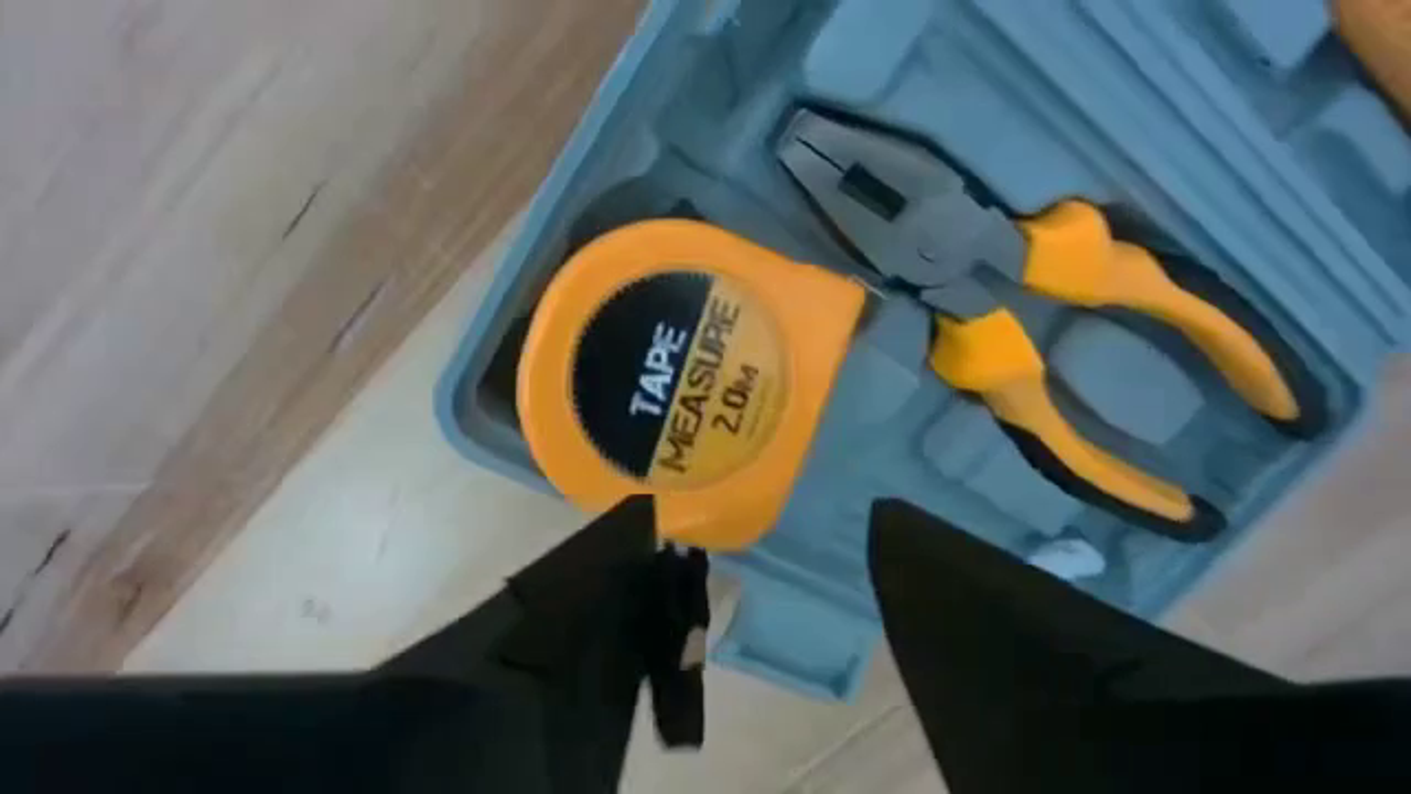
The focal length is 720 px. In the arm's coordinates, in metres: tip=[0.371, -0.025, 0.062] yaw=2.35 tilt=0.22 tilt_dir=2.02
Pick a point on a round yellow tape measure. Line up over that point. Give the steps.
Round yellow tape measure: at (669, 380)
Spot straight below the gripper: (735, 444)
Error right in the picture ≈ -0.011 m
Error up in the picture ≈ 0.013 m
Picture right, in the arm's axes = (cos(yaw), sin(yaw)) = (cos(2.35), sin(2.35)) = (-0.703, 0.711)
Picture up, in the arm's axes = (-sin(yaw), cos(yaw)) = (-0.711, -0.703)
Move = error right × picture right + error up × picture up = -0.011 × (-0.703, 0.711) + 0.013 × (-0.711, -0.703) = (-0.002, -0.017) m
Target = tip + move = (0.371, -0.025) + (-0.002, -0.017) = (0.369, -0.042) m
Distance to move = √((-0.002)² + (-0.017)²) = 0.017 m
Lined up to begin with (within 0.02 m)? 0.017 < 0.02, so yes
